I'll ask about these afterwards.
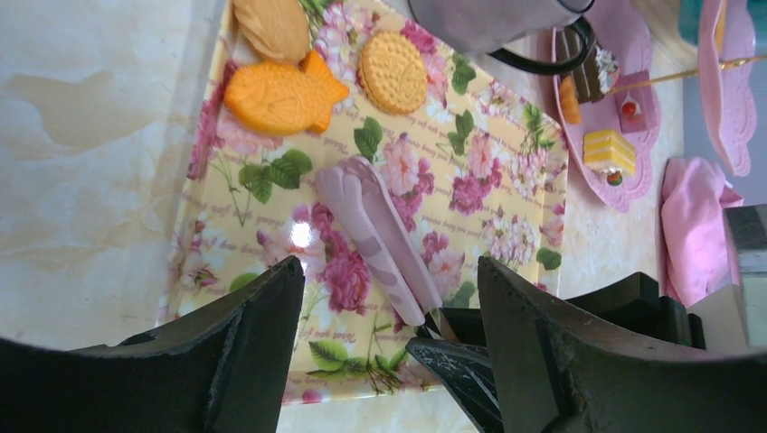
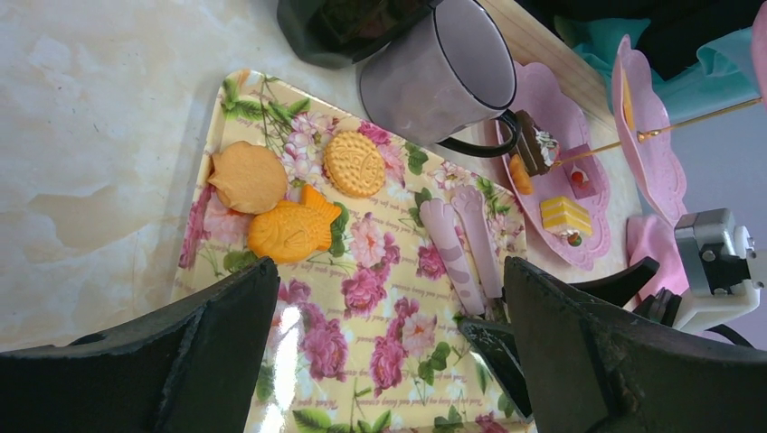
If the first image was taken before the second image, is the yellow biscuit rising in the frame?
no
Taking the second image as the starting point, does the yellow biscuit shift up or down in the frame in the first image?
up
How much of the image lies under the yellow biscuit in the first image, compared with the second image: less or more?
more
